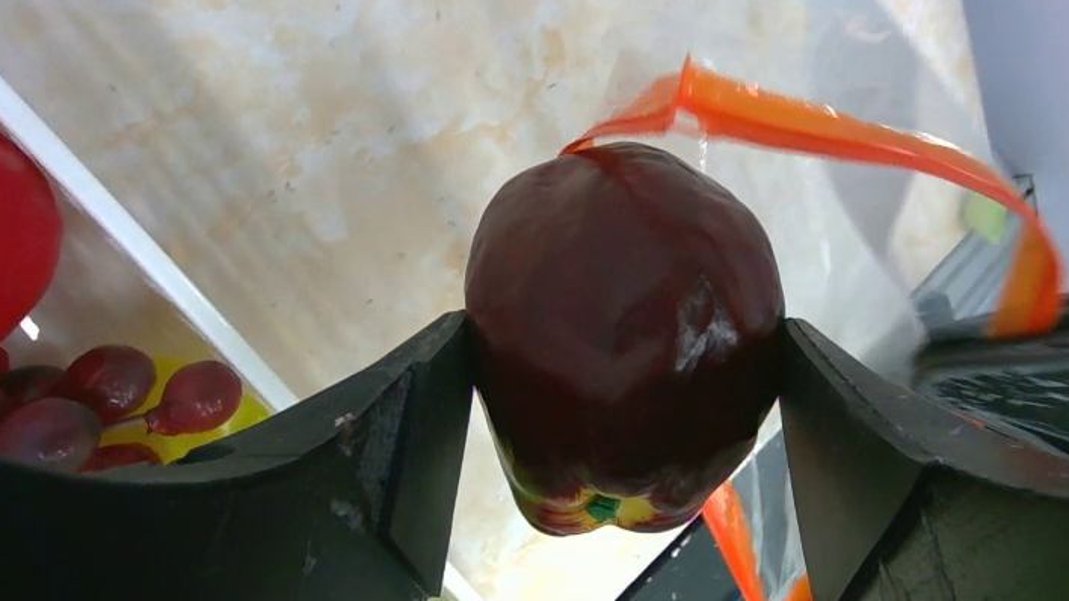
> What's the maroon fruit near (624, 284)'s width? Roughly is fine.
6 cm.
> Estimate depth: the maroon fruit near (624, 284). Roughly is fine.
12 cm.
